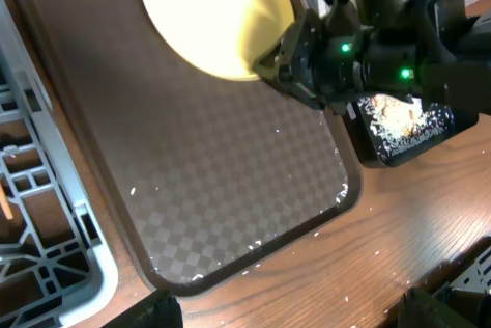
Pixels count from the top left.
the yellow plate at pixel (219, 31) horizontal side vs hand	left
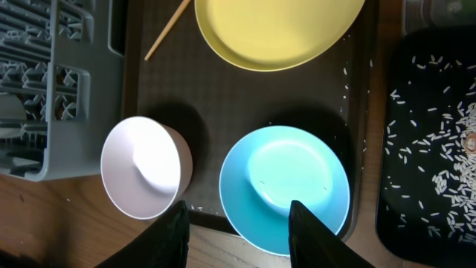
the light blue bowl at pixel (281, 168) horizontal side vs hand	right
